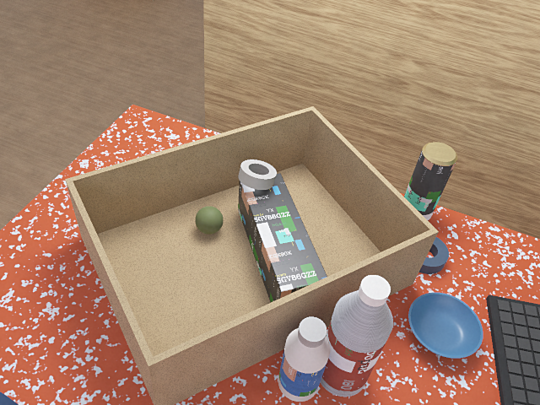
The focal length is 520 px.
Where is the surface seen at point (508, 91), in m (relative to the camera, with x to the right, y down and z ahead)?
(0.479, -0.223, 1.046)

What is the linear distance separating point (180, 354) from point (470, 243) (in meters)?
0.517

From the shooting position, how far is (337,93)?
120.1 cm

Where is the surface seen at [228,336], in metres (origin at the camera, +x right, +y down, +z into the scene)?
(-0.046, 0.147, 0.571)

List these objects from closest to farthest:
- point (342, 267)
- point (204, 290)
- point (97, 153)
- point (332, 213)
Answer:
point (204, 290) → point (342, 267) → point (332, 213) → point (97, 153)

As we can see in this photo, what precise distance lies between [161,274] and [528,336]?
514mm

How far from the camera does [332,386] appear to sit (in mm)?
632

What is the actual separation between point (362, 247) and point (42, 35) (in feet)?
7.010

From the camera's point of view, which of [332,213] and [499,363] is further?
[332,213]

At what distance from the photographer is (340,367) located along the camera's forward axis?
1.953 ft

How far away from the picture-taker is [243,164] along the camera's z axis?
769mm

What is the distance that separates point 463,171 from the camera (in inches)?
47.66

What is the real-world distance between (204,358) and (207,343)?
0.030 metres

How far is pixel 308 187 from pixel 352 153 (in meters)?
0.128

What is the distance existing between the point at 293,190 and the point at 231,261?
0.601 feet

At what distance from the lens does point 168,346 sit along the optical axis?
0.666 meters

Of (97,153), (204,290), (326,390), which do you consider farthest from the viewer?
(97,153)

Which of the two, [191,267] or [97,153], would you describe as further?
[97,153]

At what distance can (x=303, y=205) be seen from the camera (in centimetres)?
85.8

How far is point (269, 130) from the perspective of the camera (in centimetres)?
82.5

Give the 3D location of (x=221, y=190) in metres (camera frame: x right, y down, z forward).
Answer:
(-0.081, -0.020, 0.863)

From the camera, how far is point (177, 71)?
7.449ft
